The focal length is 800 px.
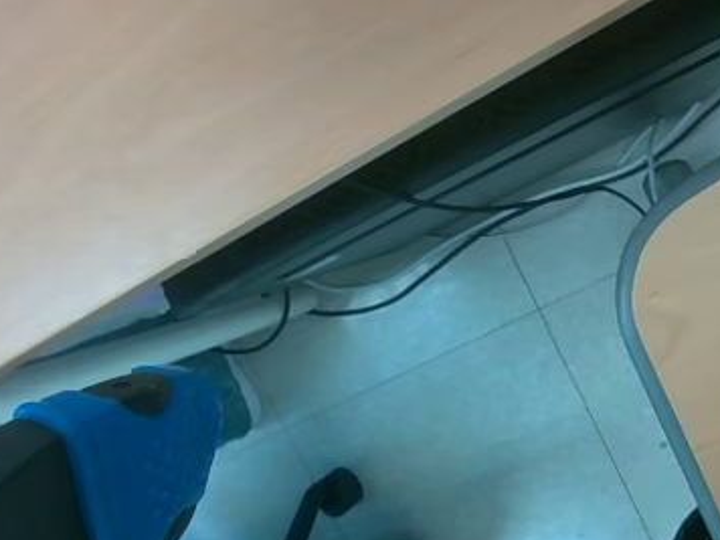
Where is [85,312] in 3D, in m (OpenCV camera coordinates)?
(-0.156, 0.026, 0.479)

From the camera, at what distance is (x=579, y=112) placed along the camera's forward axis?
0.541 meters

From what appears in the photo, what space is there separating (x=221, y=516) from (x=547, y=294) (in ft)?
2.118

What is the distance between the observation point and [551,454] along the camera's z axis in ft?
3.597

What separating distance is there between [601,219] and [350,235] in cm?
53.2

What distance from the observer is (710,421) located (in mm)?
343

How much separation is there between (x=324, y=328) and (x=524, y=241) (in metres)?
0.324

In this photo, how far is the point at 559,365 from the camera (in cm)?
108.2

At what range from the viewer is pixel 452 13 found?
1.260 feet

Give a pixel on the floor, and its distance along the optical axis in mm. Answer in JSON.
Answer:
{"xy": [476, 419], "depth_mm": 1128}

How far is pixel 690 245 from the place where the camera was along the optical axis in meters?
0.341

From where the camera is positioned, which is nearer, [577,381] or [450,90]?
[450,90]

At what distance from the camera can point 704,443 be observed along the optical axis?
344mm

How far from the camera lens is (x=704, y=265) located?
13.37 inches

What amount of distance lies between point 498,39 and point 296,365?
0.892 meters

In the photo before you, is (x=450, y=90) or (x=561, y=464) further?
(x=561, y=464)

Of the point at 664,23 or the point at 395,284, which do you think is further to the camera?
the point at 395,284

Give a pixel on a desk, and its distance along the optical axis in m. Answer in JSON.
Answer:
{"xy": [114, 71], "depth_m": 0.453}

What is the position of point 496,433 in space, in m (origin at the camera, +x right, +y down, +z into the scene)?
(0.197, 0.236, 1.119)
